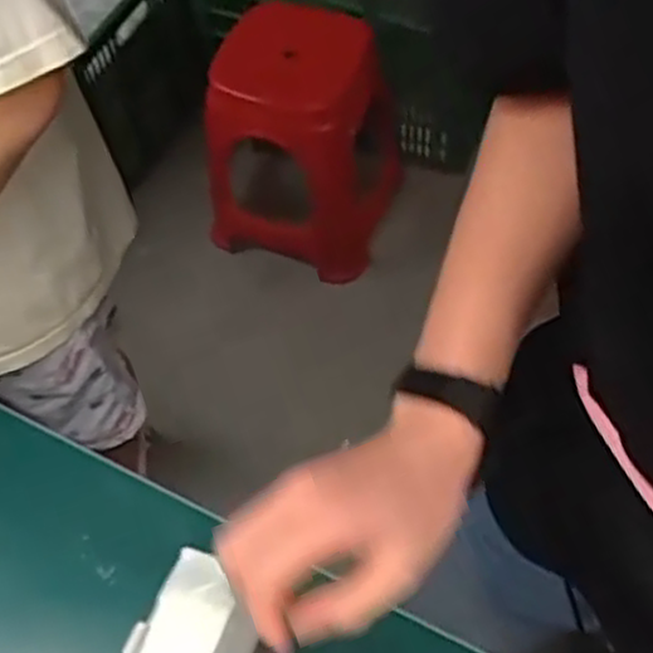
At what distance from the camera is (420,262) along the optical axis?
6.279 ft

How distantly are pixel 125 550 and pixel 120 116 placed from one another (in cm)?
133.7

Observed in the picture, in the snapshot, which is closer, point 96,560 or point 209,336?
point 96,560

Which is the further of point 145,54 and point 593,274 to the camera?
point 145,54

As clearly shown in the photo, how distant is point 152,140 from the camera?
198.9 centimetres

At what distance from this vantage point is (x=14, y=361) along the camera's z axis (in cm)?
93.9

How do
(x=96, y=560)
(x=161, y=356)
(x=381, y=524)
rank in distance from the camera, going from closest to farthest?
1. (x=381, y=524)
2. (x=96, y=560)
3. (x=161, y=356)

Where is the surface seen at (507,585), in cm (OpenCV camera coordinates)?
(14.2, 20.4, 67.0)

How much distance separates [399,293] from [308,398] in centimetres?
31.7

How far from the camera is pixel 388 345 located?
186.5 cm

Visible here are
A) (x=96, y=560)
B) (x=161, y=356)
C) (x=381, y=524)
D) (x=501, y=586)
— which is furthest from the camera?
(x=161, y=356)

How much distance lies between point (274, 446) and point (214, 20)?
926 mm

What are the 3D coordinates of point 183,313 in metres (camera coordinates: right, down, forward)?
(-0.299, -0.026, 1.767)

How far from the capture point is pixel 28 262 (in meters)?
0.879

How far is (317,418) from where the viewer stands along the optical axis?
1787 millimetres

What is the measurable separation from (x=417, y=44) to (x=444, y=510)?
1.388 meters

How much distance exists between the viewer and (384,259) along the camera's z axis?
1887 mm

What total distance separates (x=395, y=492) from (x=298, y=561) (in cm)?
6.5

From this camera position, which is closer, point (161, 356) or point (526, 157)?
point (526, 157)

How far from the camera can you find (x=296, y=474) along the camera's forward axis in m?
0.459

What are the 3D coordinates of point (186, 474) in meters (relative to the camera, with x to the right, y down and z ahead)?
(-0.270, 0.287, 1.643)

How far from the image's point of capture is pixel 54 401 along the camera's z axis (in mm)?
1045

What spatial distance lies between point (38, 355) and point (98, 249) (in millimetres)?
136
